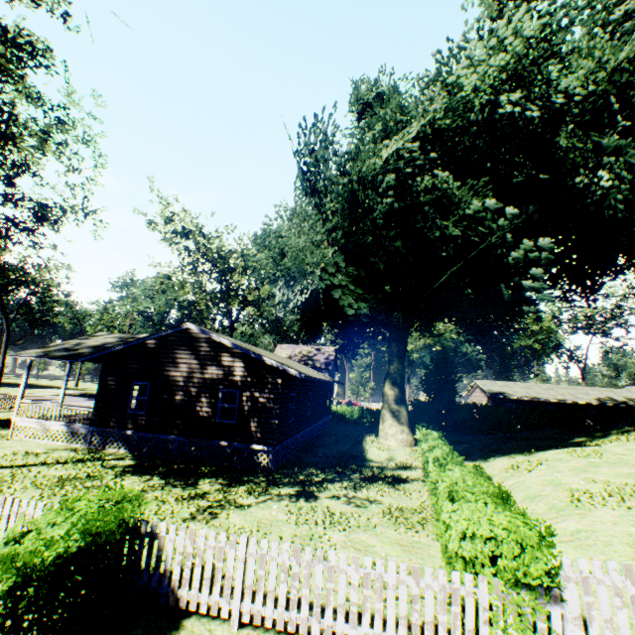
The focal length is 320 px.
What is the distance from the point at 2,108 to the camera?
37.4 feet

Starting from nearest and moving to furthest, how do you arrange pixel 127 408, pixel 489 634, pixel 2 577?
1. pixel 2 577
2. pixel 489 634
3. pixel 127 408

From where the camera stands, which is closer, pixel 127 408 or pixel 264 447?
pixel 264 447

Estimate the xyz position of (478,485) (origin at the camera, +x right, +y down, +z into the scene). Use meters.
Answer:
(3.80, 3.97, 7.49)

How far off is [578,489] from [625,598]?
17.3ft

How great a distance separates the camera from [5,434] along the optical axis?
18.3m

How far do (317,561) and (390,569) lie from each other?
1186 mm

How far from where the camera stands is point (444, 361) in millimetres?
36438

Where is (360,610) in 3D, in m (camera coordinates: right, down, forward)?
(0.81, 5.48, 5.94)

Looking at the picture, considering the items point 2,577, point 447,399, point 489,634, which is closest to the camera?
point 2,577

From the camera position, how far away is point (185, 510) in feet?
32.1

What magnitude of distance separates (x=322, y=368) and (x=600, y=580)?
50.0 meters

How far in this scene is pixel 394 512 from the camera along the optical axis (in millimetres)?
10867

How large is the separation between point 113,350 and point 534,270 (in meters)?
20.3

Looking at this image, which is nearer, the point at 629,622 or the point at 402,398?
the point at 629,622

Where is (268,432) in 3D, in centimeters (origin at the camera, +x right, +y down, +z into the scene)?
(-234, 546, 1512)

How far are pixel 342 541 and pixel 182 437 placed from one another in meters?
10.3

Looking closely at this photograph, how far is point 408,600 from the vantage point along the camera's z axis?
20.7ft

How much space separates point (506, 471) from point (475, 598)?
10978 mm

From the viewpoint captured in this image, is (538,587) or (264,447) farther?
(264,447)

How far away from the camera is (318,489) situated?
1266cm

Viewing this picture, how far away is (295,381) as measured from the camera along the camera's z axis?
18.3 metres

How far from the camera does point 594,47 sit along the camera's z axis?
696 inches
